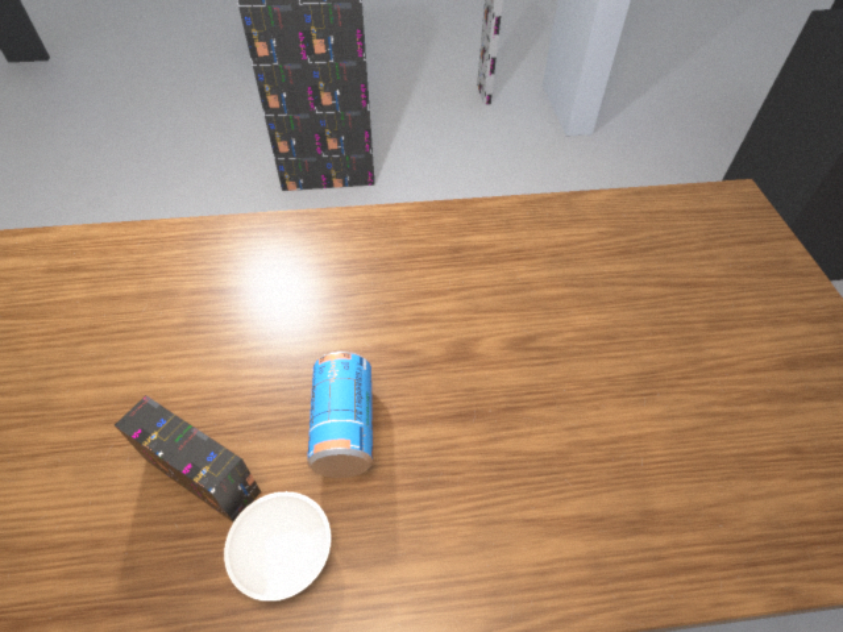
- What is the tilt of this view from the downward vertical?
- 38°.
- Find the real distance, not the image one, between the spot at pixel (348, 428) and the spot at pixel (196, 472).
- 143 mm.
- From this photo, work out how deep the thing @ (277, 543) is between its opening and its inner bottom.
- 20 mm.
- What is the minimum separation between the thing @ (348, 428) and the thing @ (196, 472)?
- 53 mm.
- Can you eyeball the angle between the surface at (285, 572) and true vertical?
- 89°.
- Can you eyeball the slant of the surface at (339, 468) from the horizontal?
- 90°.
